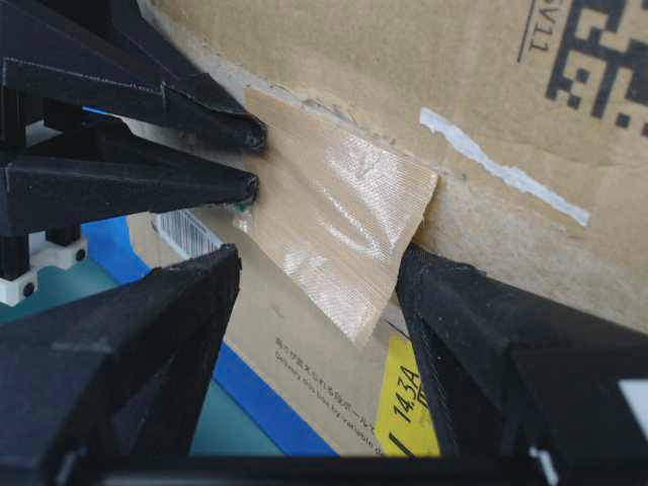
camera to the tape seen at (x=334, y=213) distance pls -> 145 millimetres, roughly.
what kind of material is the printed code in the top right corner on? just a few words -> brown cardboard
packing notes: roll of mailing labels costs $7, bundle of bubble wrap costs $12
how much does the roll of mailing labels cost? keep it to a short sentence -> the roll of mailing labels costs $7.
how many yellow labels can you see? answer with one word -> one
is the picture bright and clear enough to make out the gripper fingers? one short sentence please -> yes, the lighting is good enough to see the black fingers clearly.
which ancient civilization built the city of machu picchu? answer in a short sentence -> machu picchu was built by the inca.
